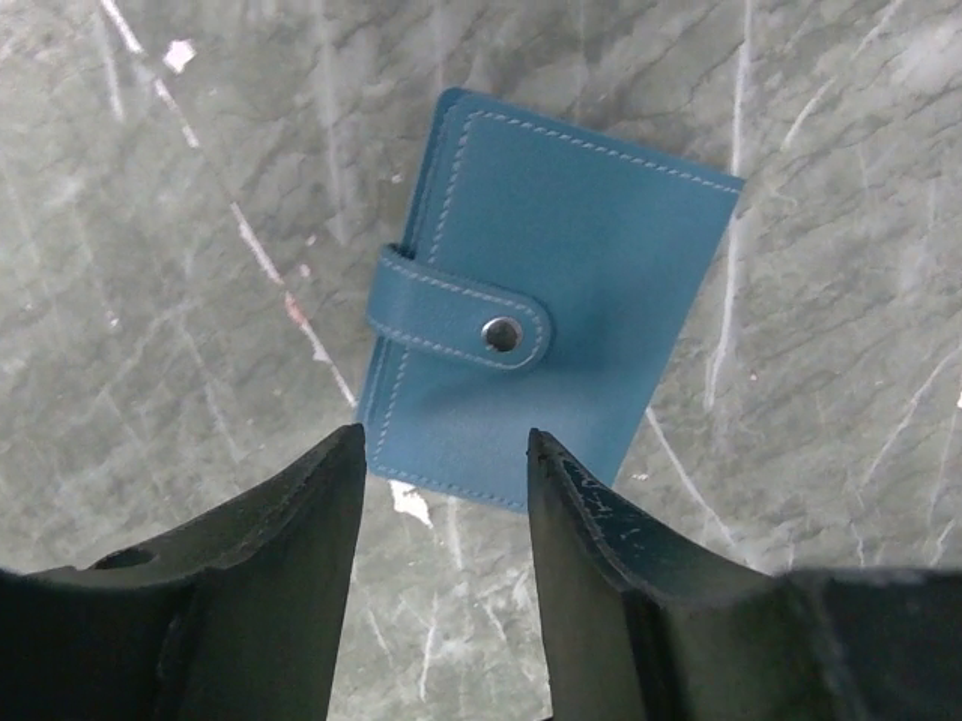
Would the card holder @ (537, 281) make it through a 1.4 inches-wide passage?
no
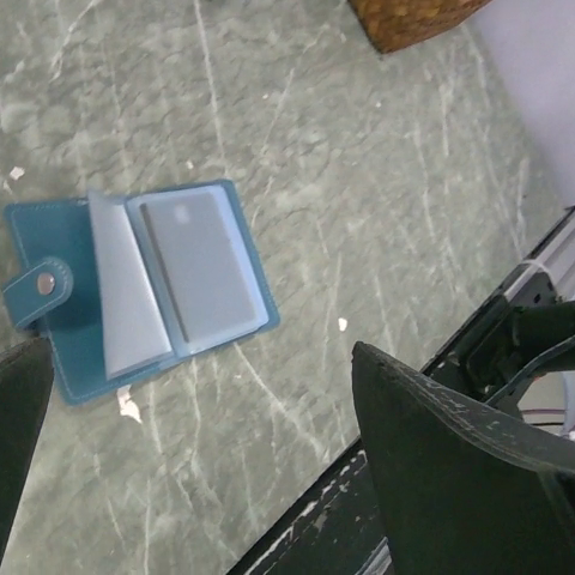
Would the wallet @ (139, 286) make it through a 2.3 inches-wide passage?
no
